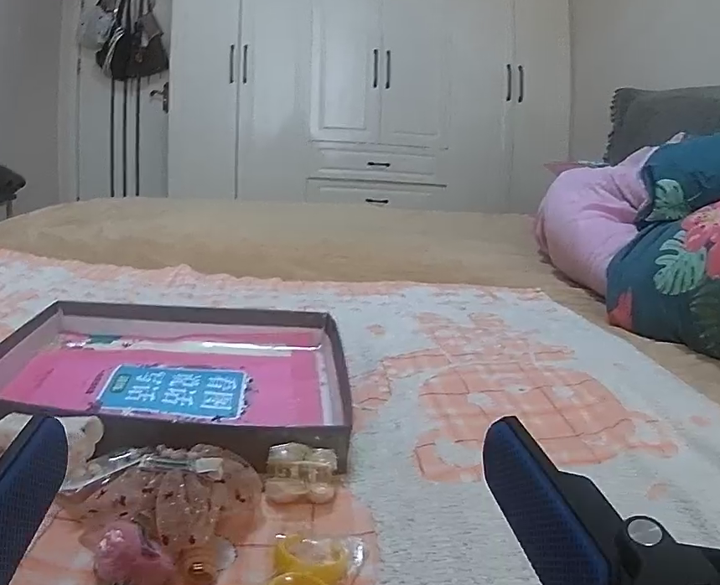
How far into the scene is pixel (212, 333), counting from the camera (m)?
Answer: 0.52 metres
How far into the scene is pixel (66, 104), counting from the camera (m)?
Answer: 3.01 metres
How far into the scene is pixel (582, 556), counting from the camera (m)?
Answer: 0.07 metres
How far into the scene is pixel (441, 96), counting from the camera (m)?
Answer: 2.76 metres
How far into the scene is pixel (493, 23), counting from the camera (m)?
Answer: 2.66 metres
How far into the scene is pixel (369, 147), counting from the camera (m)?
Answer: 2.80 metres
Report the depth value at pixel (496, 34). Report lengths in m.
Answer: 2.68 metres
What is the direct line distance between pixel (582, 556) and pixel (441, 96) (m)?
Answer: 2.95 metres
